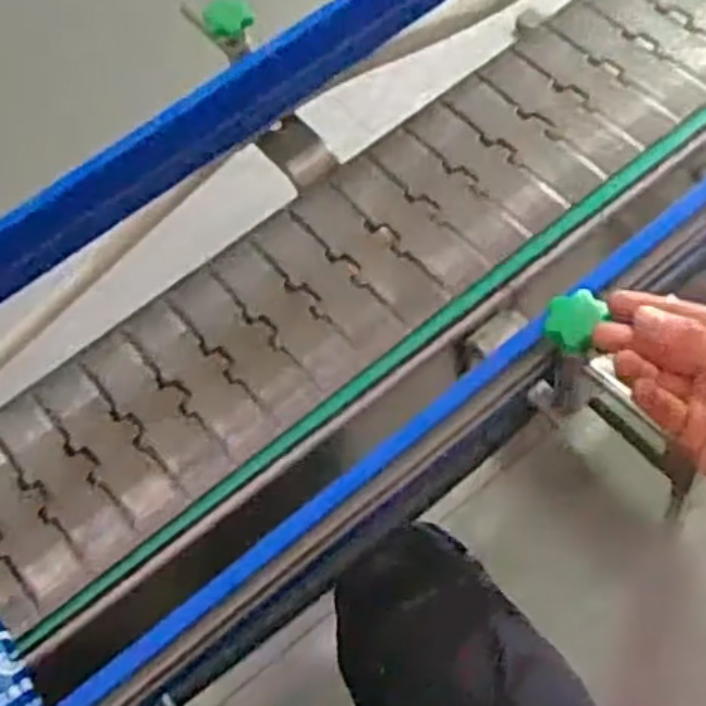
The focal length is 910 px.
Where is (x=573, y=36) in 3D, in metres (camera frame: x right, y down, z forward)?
(0.181, -0.257, 0.763)

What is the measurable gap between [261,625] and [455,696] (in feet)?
0.467

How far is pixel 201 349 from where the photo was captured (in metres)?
0.661

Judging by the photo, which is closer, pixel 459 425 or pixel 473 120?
pixel 459 425

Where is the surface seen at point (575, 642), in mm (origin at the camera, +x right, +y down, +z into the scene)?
(305, 399, 1210)

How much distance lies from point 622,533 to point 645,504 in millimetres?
50

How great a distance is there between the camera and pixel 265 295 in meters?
0.672

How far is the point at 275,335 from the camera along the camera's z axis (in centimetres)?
65.6

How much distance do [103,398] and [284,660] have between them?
0.775 m

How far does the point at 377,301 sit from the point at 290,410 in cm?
10.3

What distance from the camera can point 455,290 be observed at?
0.663 meters

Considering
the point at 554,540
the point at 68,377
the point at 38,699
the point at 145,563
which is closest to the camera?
the point at 38,699

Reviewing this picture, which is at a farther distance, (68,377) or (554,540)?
(554,540)

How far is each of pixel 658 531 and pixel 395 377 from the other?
733mm

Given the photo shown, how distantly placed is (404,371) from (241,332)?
0.121 m

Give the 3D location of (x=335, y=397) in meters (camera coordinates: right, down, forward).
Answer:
(-0.012, 0.032, 0.636)

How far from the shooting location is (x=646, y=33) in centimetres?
75.6

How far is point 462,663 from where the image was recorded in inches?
23.22

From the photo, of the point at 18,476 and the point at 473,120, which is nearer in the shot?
the point at 18,476

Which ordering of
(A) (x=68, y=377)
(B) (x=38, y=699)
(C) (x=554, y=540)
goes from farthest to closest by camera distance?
(C) (x=554, y=540), (A) (x=68, y=377), (B) (x=38, y=699)

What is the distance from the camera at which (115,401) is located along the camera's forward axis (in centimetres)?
64.8

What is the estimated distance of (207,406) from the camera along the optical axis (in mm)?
643

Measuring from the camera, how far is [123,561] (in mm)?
593
